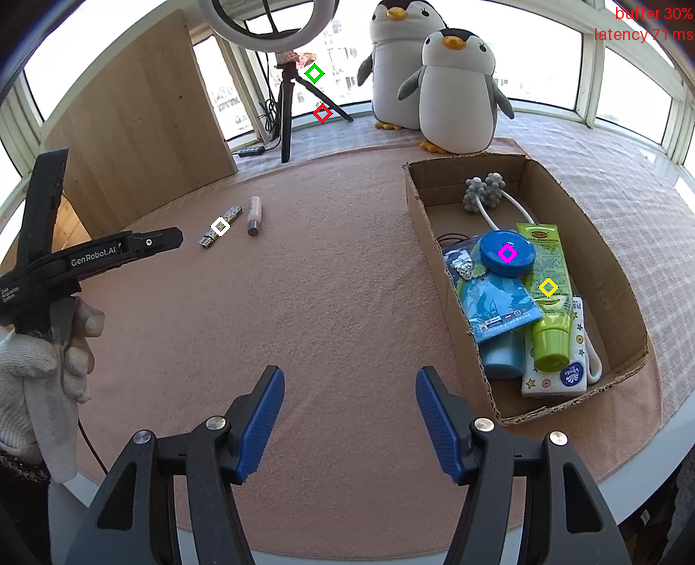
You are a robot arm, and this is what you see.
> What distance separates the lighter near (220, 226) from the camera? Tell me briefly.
Approximately 35.5 cm.
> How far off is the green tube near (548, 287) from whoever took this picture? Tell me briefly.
The green tube near (548, 287) sits about 16.8 cm away.
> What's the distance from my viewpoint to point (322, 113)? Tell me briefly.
Roughly 50.4 cm from the viewpoint.
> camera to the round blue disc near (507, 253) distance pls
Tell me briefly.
Around 18.3 cm.
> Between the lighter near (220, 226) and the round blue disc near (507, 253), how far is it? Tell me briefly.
Best guess: 36.6 cm.
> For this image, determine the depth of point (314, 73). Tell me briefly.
I'd say 42.1 cm.
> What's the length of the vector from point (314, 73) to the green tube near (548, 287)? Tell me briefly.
Looks like 59.2 cm.
